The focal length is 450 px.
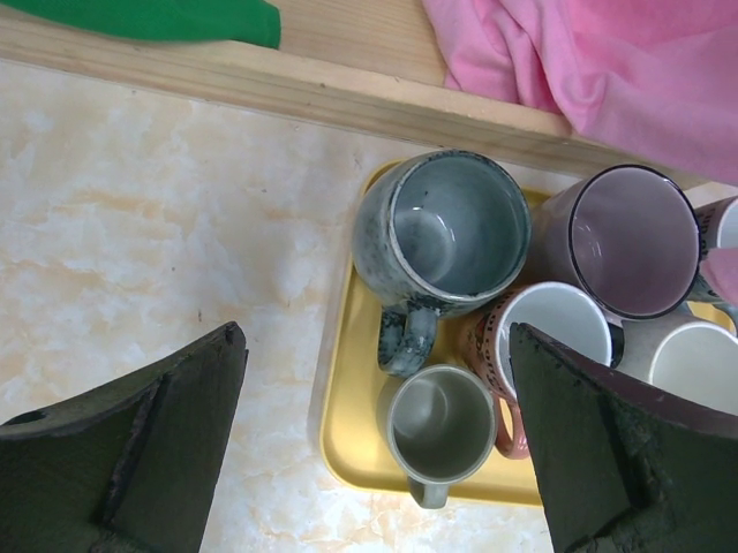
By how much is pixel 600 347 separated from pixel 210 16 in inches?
11.03

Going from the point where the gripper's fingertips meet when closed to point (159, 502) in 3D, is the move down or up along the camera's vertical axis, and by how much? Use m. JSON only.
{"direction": "down", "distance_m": 0.029}

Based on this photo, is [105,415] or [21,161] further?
[21,161]

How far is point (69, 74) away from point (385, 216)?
23.1cm

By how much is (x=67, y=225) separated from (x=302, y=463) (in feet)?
0.685

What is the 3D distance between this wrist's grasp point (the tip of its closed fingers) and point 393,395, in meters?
0.115

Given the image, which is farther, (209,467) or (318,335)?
(318,335)

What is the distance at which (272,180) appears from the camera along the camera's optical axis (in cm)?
30.3

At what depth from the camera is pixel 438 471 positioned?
259 millimetres

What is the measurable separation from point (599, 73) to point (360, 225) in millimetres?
173

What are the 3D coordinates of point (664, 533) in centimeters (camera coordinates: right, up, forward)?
(4.4, -3.9, 6.8)

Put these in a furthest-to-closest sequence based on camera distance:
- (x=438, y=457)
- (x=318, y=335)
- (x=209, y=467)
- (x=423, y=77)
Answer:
1. (x=423, y=77)
2. (x=318, y=335)
3. (x=438, y=457)
4. (x=209, y=467)

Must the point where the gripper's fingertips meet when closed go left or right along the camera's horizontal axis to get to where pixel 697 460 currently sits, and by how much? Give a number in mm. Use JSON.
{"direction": "right", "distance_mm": 41}

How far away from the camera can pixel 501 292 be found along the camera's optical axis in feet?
0.767

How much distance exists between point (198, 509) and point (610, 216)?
11.73 inches

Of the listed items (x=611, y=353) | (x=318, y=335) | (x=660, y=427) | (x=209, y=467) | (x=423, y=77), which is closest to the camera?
(x=660, y=427)

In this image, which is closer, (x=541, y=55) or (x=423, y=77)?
(x=541, y=55)

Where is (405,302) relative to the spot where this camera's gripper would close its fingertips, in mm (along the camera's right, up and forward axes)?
(15, 6, 92)

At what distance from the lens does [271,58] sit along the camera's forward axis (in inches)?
10.13

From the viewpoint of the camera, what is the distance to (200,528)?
0.376 ft

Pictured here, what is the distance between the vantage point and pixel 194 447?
0.111m

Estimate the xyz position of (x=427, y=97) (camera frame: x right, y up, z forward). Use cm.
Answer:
(3.2, 11.0, 27.4)

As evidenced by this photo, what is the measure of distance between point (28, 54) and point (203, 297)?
179 millimetres

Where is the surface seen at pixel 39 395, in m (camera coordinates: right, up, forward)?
(-0.197, -0.070, 0.261)

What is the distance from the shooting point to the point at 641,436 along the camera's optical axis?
7.0cm

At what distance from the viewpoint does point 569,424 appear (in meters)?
0.099

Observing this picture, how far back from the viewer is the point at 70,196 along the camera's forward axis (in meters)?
0.276
